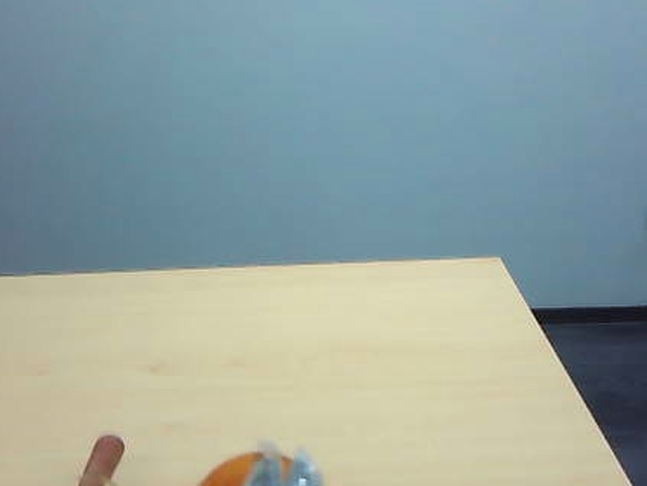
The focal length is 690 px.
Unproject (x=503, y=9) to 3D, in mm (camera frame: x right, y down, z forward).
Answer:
(471, -611, 1773)

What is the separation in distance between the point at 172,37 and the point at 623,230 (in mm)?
1415

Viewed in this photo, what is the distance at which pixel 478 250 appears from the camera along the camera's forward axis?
2057mm

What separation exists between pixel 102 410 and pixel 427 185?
1.506 metres

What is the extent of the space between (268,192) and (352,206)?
0.790 feet

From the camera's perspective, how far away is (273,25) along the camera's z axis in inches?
68.44

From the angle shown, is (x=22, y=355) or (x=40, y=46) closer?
(x=22, y=355)

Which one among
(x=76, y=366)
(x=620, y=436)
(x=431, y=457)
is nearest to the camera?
(x=431, y=457)

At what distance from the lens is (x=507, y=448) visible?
0.499m

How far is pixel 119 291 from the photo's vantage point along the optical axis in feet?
2.430

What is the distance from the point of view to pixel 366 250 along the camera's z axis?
202.3 centimetres

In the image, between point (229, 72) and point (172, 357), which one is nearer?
point (172, 357)

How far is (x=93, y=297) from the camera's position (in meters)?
0.728

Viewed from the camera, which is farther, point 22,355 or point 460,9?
point 460,9

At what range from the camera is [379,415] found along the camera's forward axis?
53.9 cm

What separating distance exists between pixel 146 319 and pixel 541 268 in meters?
1.645

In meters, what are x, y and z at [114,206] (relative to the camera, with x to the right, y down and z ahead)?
(-0.566, -0.101, 1.906)

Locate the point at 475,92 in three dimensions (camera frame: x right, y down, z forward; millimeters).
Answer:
(416, -412, 1859)

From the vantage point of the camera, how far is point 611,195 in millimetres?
2021

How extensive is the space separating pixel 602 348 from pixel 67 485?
6.156ft

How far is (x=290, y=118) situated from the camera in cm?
184.2

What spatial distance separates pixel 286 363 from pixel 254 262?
1413 millimetres

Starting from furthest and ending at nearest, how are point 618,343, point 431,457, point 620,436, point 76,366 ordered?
point 618,343 → point 620,436 → point 76,366 → point 431,457
